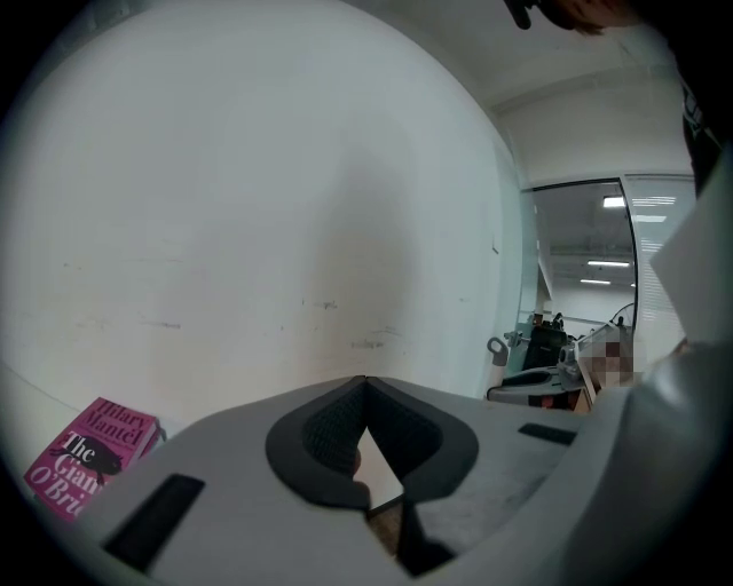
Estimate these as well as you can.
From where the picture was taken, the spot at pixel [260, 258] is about 256 mm away.
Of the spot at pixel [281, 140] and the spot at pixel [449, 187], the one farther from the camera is the spot at pixel [449, 187].
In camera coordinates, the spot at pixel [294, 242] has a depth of 282 mm.
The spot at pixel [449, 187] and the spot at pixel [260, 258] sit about 600 mm from each other.
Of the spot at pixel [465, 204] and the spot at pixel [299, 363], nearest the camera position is the spot at pixel [299, 363].
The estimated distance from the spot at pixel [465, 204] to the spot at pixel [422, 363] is 590 mm.
